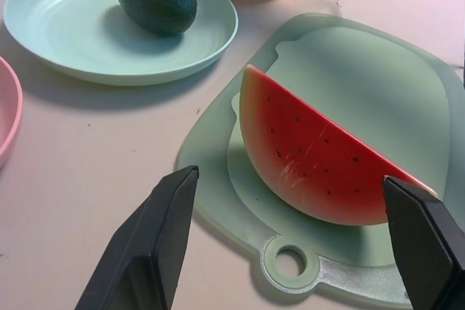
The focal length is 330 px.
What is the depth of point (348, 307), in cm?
17.6
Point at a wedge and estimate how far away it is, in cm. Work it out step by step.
Pixel: (321, 165)
Opposite edges: (290, 205), (342, 129)
Apparent span = √((342 − 290)² + (205 − 129)²) = 92 px
Real span ≈ 5.5 cm
Distance = focal length × real span / apparent span = 330 × 5.5 / 92 = 19.7 cm
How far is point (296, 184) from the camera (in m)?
0.190
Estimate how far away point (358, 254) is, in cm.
19.1
